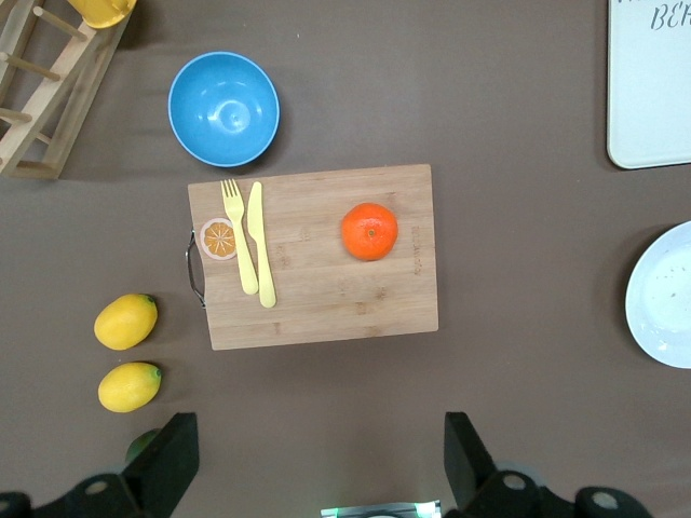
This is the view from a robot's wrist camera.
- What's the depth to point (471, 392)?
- ~63.9 cm
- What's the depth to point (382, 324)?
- ~60.4 cm
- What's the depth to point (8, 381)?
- ~61.3 cm
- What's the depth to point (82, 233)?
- ~57.9 cm
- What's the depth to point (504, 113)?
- ~57.1 cm
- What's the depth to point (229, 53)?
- ~49.9 cm
